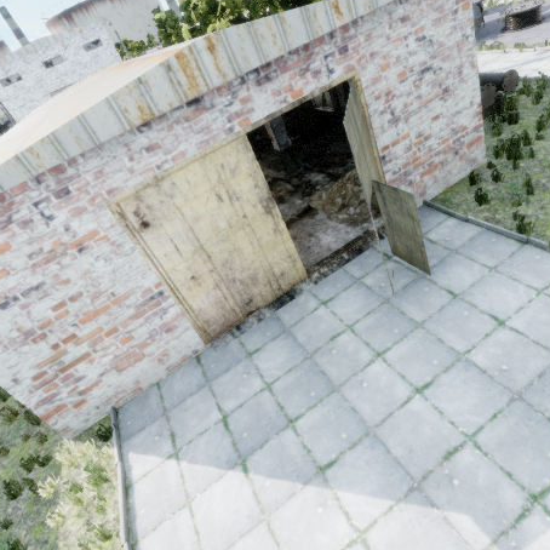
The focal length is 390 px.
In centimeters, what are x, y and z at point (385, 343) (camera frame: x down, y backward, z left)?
(127, -745, -213)

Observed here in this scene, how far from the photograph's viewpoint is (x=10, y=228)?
6556 millimetres

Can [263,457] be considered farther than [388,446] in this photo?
Yes

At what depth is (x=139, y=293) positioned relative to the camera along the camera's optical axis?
26.3 feet

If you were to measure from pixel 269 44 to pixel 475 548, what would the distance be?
8.03 m

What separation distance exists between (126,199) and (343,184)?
6863 millimetres

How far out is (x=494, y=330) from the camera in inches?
266

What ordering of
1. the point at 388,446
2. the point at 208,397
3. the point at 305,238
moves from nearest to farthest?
the point at 388,446 < the point at 208,397 < the point at 305,238

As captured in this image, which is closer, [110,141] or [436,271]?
[110,141]

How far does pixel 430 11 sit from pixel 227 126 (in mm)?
5326

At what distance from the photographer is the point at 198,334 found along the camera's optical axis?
9.03 m

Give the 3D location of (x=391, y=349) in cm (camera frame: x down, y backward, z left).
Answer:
(135, -730, -220)

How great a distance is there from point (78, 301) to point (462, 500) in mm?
7008

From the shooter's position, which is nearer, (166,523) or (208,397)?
(166,523)

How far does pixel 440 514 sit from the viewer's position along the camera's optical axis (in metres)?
5.19

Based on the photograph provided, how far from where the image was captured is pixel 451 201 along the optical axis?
32.6 ft

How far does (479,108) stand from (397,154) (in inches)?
111

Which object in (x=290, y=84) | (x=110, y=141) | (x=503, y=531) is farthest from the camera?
(x=290, y=84)

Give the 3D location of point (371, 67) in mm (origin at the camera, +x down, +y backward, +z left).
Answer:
(-4521, -7943, -2097)

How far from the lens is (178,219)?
7661mm

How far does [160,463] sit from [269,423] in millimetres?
2138

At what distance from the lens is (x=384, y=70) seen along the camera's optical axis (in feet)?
26.6

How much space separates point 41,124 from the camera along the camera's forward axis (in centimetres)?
913
